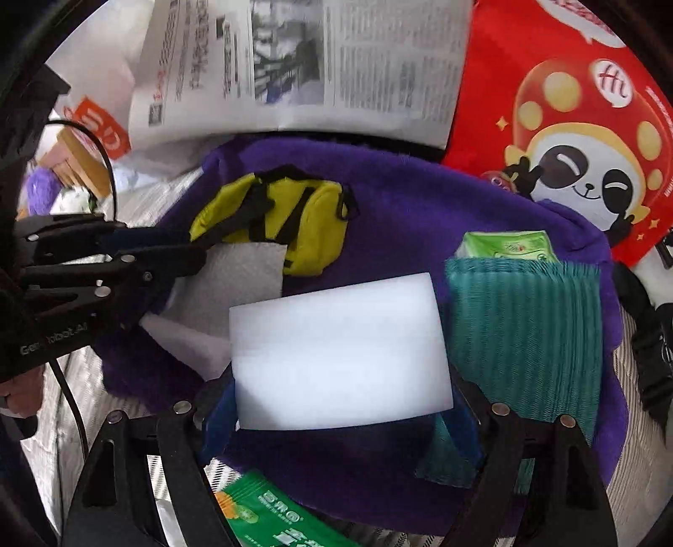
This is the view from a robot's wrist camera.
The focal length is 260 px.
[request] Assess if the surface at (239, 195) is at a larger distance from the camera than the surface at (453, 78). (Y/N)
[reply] Y
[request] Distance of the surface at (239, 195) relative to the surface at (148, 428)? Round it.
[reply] 16 centimeters
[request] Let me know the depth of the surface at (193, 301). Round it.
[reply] 14 centimeters
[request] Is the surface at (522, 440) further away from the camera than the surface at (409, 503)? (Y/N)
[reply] N
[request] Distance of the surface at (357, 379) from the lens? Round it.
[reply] 8 centimeters
